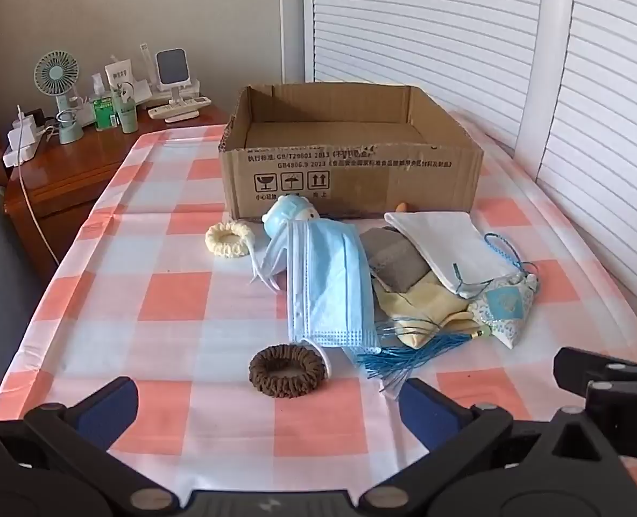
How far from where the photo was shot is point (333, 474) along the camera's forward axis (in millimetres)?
203

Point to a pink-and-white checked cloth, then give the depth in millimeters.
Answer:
(177, 302), 307 millimeters

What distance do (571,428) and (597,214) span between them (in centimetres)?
50.8

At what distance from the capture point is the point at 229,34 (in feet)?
3.157

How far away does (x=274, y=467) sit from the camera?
205 millimetres

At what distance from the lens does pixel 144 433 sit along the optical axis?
0.706ft

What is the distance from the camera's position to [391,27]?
0.740 meters

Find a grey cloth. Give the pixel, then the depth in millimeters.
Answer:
[395, 261], 308 millimeters

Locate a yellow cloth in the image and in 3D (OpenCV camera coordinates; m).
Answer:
(414, 313), at (0.067, 0.037, 0.271)

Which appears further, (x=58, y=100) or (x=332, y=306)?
(x=58, y=100)

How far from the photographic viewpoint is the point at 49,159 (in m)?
0.665

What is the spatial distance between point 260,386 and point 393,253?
14.7 cm

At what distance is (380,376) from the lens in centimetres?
25.4

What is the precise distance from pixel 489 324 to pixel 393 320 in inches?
3.04

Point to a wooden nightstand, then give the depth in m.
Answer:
[80,162], 0.638 m

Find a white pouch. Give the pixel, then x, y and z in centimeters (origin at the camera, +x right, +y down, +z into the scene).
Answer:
(441, 245), at (11.0, -1.2, 34.6)

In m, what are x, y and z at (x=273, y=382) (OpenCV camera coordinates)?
(-0.026, 0.075, 0.233)

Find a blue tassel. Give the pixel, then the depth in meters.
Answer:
[403, 353], 0.263 meters

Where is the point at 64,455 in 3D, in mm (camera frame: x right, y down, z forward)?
(-48, 38, 59)

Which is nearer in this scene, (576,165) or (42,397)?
(42,397)

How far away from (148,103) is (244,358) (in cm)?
79.4

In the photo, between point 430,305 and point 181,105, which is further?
point 181,105

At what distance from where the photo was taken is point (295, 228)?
10.05 inches
